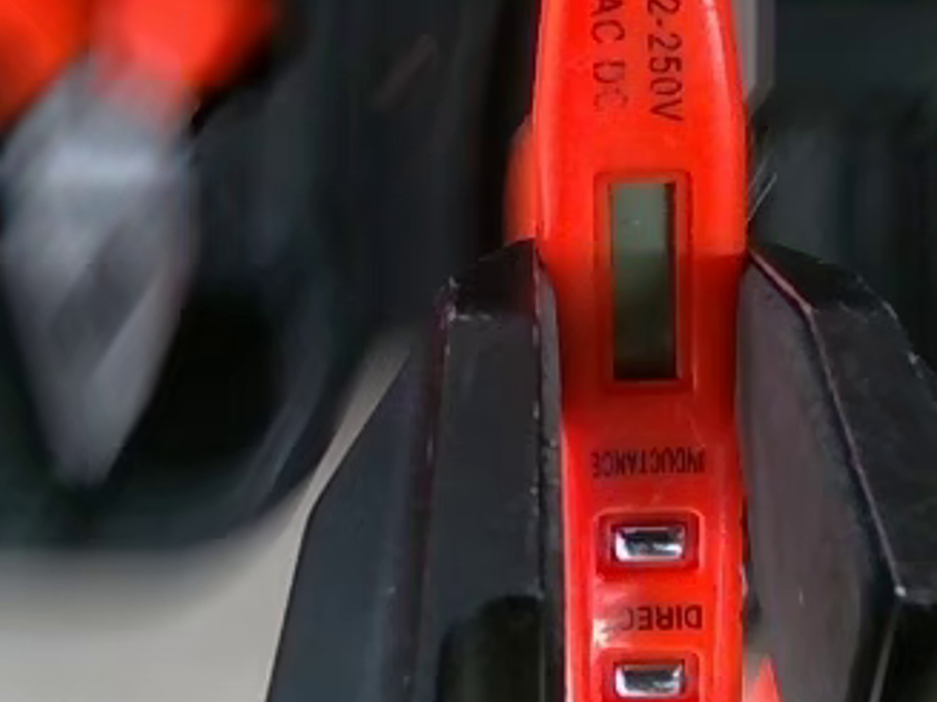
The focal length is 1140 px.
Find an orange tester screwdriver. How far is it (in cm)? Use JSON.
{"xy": [640, 144], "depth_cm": 9.0}
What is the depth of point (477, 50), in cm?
14.7
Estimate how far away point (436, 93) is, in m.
0.146
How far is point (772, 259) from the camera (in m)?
0.093
